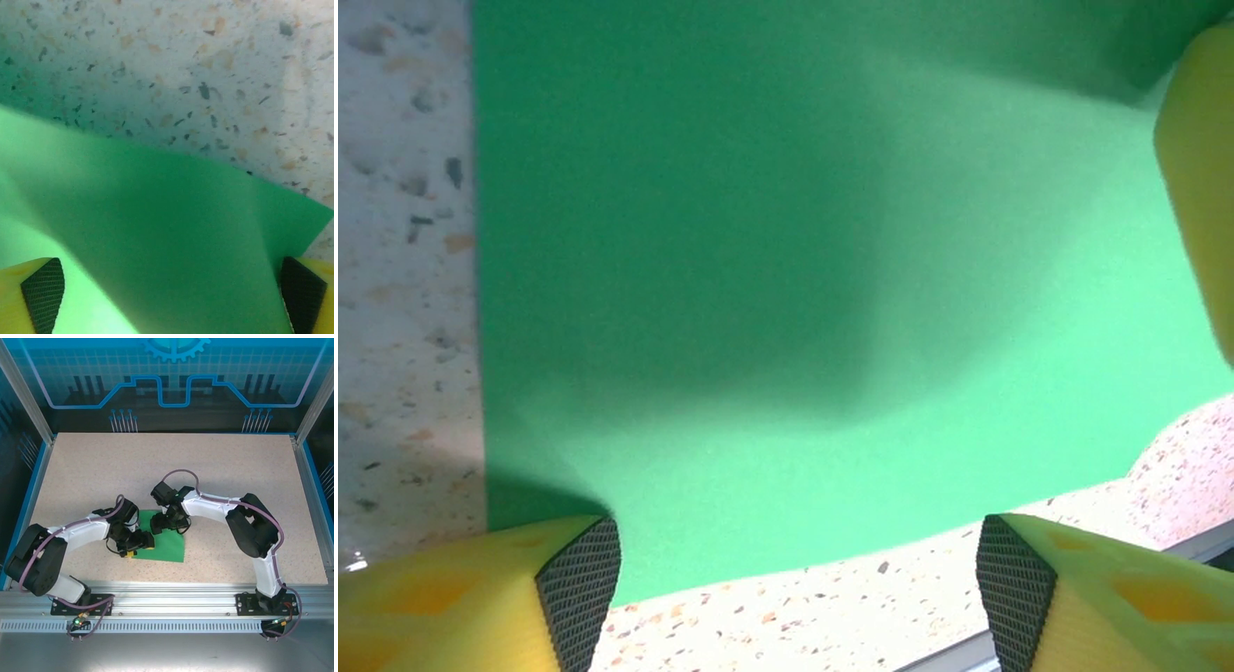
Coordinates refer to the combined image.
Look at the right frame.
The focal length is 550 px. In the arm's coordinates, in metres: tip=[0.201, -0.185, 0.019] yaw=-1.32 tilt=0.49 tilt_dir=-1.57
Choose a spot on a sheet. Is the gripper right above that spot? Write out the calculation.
Sheet: pixel (800, 280)
Spot straight below the gripper: (761, 482)
Gap right in the image ≈ 0.008 m
Gap up in the image ≈ 0.041 m
Image right, in the arm's axes = (cos(yaw), sin(yaw)) = (cos(-1.32), sin(-1.32)) = (0.248, -0.969)
Image up, in the arm's axes = (-sin(yaw), cos(yaw)) = (0.969, 0.248)
Move = gap right × image right + gap up × image up = 0.008 × (0.248, -0.969) + 0.041 × (0.969, 0.248) = (0.042, 0.002) m
New position = tip + move = (0.201, -0.185) + (0.042, 0.002) = (0.243, -0.183) m
Distance to move = √(0.042² + 0.002²) = 0.042 m
Lined up (within 0.02 m)? 0.042 ≥ 0.02, so no
